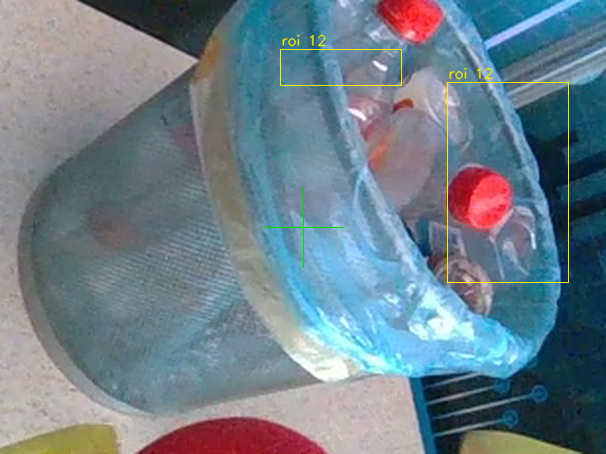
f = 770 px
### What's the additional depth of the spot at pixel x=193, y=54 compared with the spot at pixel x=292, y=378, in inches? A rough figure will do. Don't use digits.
twelve inches

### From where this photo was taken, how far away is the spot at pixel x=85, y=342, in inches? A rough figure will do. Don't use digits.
twenty inches

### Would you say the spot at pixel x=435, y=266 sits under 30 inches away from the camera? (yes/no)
yes

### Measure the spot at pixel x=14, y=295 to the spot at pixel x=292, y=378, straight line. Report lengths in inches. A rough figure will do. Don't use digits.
eight inches

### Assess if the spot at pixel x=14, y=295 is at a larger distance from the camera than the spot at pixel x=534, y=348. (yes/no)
yes

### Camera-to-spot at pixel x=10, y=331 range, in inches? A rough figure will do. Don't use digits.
twenty inches

